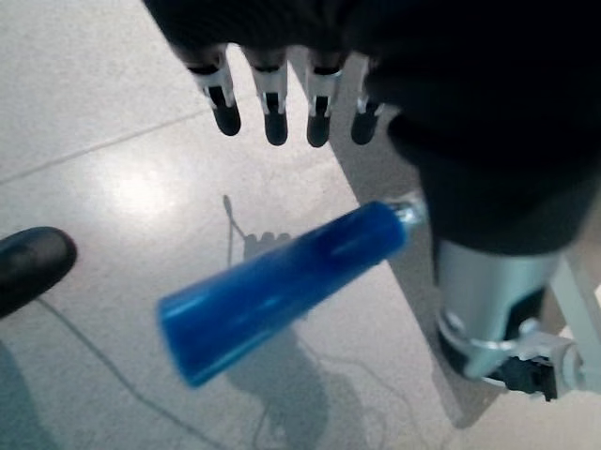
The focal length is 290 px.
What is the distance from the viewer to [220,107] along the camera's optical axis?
13.4 centimetres

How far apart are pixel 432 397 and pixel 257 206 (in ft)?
1.472

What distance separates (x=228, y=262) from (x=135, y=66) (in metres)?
0.321

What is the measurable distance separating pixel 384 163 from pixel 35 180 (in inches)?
21.28

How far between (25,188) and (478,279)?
494 millimetres

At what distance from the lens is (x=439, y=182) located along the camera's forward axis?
71 millimetres

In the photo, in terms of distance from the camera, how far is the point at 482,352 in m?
0.107

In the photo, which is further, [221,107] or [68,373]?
[68,373]

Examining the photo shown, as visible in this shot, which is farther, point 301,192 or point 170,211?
point 301,192

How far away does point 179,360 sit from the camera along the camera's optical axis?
3.42 inches

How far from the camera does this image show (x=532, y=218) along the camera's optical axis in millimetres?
70

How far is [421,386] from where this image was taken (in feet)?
1.673

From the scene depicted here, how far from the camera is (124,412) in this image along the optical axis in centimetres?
36.5

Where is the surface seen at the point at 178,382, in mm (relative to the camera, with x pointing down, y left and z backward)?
(191, 167, -390)

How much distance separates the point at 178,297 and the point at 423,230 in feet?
1.804

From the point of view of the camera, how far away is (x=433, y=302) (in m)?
0.549

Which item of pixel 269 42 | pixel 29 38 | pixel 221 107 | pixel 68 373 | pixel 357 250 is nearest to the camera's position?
pixel 269 42

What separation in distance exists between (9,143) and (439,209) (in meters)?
0.512

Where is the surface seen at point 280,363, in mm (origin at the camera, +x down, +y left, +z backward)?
(185, 37, -437)

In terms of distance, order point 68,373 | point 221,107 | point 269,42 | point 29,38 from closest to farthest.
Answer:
point 269,42
point 221,107
point 68,373
point 29,38

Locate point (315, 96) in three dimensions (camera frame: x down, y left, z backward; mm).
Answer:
(-69, -5, -140)

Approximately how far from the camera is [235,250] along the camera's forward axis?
0.440 metres
